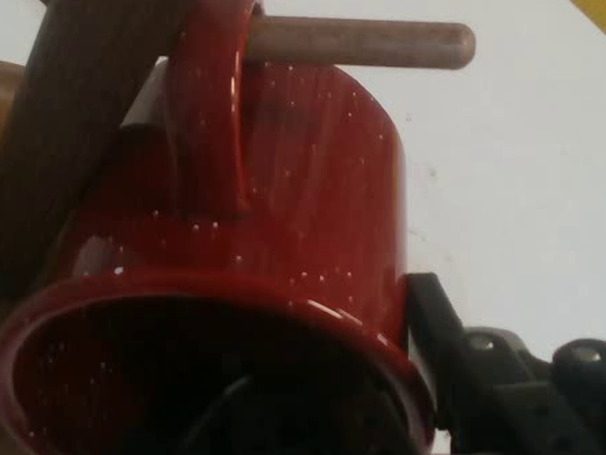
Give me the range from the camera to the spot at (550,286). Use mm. 404mm
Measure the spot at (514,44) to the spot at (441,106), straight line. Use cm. 9.3cm
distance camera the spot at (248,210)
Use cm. 14.8cm
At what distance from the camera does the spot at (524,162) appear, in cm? 44.2cm
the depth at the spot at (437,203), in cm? 39.4cm
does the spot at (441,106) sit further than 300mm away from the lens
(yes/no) Yes
